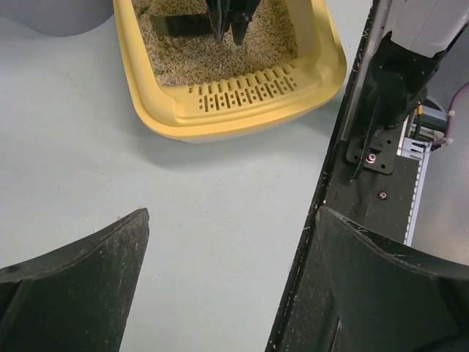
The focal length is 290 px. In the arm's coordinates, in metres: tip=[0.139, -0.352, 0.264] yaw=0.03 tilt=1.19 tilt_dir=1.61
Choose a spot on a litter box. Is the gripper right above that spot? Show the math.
Litter box: pixel (235, 106)
Going straight down, the gripper lands at: (238, 247)
Gap right in the image ≈ -0.001 m
Gap up in the image ≈ 0.156 m
Image right, in the arm's axes = (cos(yaw), sin(yaw)) = (cos(0.03), sin(0.03)) = (1.000, 0.030)
Image up, in the arm's axes = (-sin(yaw), cos(yaw)) = (-0.030, 1.000)
Move = gap right × image right + gap up × image up = -0.001 × (1.000, 0.030) + 0.156 × (-0.030, 1.000) = (-0.006, 0.156) m
New position = tip + move = (0.139, -0.352) + (-0.006, 0.156) = (0.133, -0.196) m
Distance to move = √((-0.006)² + 0.156²) = 0.156 m
Lined up (within 0.02 m)? 0.156 ≥ 0.02, so no
